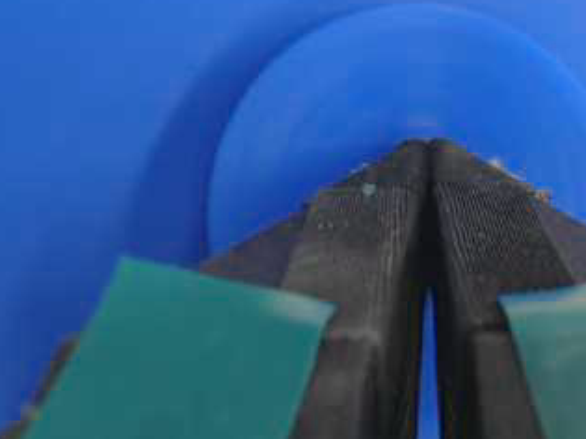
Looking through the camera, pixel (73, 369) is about 82mm away.
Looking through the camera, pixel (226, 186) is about 161mm away.
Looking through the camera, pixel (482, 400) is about 81mm away.
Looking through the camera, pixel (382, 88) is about 161mm away.
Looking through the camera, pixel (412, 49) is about 161mm away.
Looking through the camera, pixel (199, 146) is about 162mm away.
